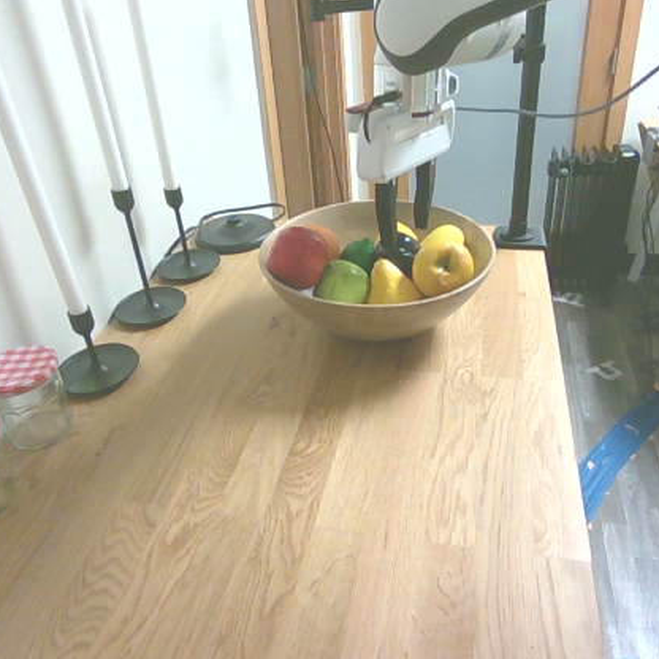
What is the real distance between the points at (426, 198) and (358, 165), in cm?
16.1
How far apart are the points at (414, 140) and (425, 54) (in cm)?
18.1
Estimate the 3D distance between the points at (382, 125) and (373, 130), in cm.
1.2
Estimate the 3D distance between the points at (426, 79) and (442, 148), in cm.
13.6
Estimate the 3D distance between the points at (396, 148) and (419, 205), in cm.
14.5
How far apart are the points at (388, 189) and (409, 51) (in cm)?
19.6
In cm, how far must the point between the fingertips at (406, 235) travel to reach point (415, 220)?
4.1
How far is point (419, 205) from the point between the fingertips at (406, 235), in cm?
5.0
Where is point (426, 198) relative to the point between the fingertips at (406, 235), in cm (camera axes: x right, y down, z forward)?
2.9, -5.0, 0.8
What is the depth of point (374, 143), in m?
0.706
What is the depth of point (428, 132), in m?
0.794
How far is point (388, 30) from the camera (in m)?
0.597
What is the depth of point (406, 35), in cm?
58.7
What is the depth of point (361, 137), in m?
0.713
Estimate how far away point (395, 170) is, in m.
0.741
